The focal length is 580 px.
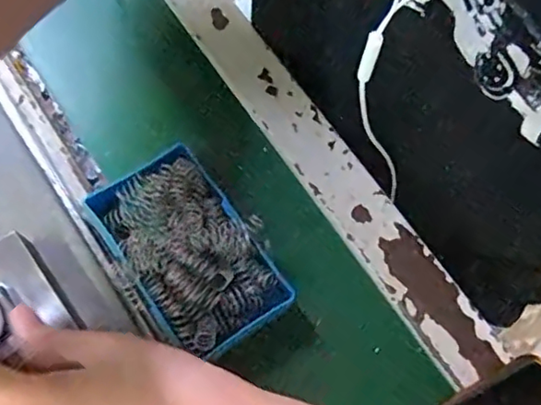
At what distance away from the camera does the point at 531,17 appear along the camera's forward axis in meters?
0.24

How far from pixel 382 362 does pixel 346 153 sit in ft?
0.43

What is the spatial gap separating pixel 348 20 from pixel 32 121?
0.692 feet

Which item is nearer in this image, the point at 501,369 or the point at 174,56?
the point at 501,369

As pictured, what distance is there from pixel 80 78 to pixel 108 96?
0.066ft

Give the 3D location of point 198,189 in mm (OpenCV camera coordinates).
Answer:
(-42, -8, 337)

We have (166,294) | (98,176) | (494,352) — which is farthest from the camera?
(98,176)

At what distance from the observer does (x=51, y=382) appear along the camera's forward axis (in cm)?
19.5

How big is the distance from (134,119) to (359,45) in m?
0.15

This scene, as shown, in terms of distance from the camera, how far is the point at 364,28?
0.38m

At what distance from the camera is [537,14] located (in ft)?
0.79

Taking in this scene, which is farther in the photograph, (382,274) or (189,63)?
(189,63)

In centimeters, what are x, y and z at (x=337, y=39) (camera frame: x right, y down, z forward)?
(4.4, -10.6, 38.1)

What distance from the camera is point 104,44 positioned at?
14.90 inches

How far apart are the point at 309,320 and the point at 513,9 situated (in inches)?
7.68

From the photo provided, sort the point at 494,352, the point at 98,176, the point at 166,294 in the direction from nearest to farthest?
the point at 166,294 → the point at 494,352 → the point at 98,176

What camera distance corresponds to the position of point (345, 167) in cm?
37.4

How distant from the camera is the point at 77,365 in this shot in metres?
0.22

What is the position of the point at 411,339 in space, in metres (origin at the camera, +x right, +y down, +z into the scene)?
(0.083, 0.080, 0.345)

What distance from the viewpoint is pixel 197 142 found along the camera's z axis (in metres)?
0.38

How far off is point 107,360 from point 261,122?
0.20 metres

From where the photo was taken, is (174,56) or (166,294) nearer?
(166,294)

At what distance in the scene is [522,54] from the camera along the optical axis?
0.26m
